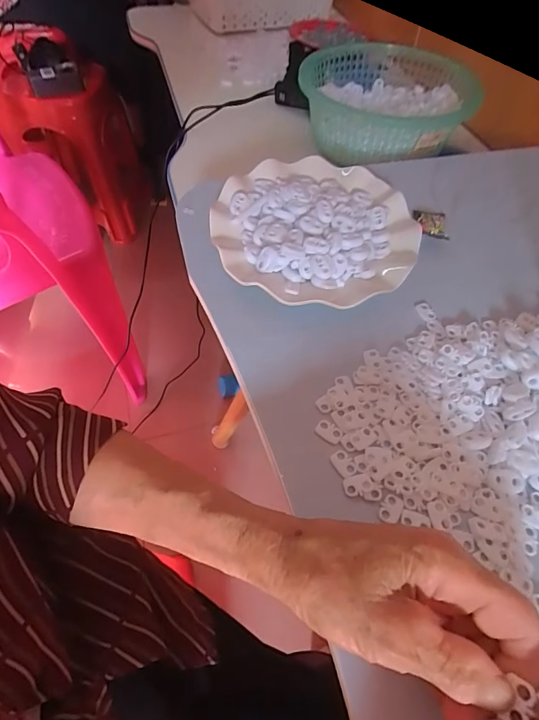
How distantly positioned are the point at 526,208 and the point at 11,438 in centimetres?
50.2

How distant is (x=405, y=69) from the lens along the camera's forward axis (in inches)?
22.84

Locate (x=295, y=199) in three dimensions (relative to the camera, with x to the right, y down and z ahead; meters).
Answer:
(0.023, -0.140, 0.361)

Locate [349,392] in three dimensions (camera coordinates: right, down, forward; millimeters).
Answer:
(58, 24, 300)

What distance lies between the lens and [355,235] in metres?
0.351

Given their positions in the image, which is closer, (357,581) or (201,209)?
(357,581)

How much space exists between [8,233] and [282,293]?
49.5cm

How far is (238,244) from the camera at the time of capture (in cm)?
35.5

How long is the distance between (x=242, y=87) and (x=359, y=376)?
0.619 meters

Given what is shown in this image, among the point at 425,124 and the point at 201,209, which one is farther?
the point at 425,124

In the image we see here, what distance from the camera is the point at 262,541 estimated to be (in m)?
0.200

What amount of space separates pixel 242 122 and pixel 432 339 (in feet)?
1.736

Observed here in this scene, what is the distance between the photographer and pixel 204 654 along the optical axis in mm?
339

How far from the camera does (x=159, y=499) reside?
0.235m

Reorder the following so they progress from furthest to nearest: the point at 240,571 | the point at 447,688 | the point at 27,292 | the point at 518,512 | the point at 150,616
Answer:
the point at 27,292 → the point at 150,616 → the point at 518,512 → the point at 240,571 → the point at 447,688

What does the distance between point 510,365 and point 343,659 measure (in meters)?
0.231

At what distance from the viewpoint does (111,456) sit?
10.00 inches

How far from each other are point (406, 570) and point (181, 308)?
1017mm

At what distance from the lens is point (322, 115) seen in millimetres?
518

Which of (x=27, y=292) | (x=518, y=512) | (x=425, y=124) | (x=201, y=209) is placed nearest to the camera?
(x=518, y=512)

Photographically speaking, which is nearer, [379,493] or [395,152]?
[379,493]

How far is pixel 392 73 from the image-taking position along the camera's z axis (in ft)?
1.920

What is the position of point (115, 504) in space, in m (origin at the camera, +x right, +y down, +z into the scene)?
(-0.092, 0.086, 0.245)
